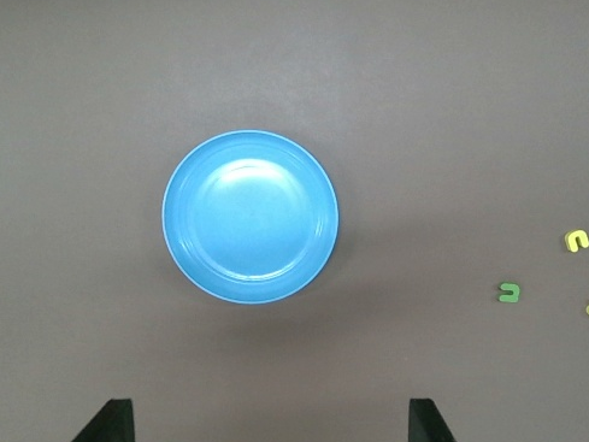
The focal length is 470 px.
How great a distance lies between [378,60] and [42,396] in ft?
1.885

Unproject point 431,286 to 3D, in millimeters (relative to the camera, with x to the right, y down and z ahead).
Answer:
(167, 79, 563)

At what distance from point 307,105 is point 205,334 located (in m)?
0.299

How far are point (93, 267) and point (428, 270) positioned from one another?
0.401 meters

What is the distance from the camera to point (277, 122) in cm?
53.6

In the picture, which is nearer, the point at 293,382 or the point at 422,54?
the point at 422,54

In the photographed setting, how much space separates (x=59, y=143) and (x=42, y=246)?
12.3cm

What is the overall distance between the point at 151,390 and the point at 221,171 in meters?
0.287

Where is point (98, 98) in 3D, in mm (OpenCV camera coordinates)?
(-221, -138, 531)

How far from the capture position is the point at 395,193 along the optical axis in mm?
548

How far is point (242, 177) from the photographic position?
540mm

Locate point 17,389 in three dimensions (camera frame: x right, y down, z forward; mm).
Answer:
(-345, 210, 576)

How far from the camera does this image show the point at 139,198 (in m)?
0.546

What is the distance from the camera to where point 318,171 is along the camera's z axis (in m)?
0.523

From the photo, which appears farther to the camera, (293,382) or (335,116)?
(293,382)

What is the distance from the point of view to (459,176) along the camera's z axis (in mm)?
546

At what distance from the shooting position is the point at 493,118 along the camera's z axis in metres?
0.537

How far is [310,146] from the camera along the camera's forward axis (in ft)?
1.773

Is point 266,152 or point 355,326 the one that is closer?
point 266,152

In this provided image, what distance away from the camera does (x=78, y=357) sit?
0.572 metres

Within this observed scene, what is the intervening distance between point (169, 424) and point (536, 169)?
549 mm
